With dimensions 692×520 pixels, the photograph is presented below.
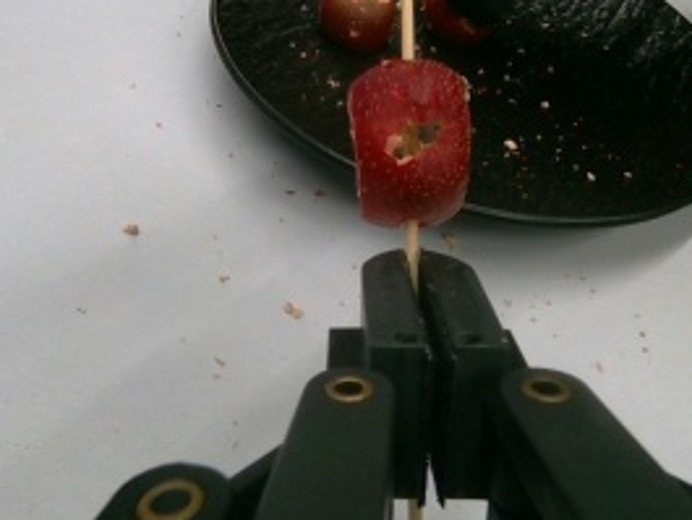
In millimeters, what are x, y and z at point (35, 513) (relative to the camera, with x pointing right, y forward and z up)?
(-66, 120, -54)

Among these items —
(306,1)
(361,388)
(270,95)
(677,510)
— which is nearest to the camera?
(677,510)

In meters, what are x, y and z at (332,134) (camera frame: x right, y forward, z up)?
(-0.004, 0.176, 0.039)

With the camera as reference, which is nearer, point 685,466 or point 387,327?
point 387,327

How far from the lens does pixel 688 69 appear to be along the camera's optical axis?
234 mm

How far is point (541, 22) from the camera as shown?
0.259 metres

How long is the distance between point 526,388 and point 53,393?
0.378 ft

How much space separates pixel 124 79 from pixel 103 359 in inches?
4.53

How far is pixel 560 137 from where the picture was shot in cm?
20.7

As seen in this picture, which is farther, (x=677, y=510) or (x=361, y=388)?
(x=361, y=388)

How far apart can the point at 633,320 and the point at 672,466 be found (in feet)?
0.149

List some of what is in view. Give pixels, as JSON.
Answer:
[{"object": "thin wooden skewer", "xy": [406, 3]}]

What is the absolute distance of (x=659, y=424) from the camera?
5.98 inches

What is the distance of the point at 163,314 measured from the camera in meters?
0.153

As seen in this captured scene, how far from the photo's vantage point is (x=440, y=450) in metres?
0.079

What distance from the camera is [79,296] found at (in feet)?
0.501

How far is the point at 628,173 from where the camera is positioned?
0.622 feet

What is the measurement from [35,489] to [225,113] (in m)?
0.134
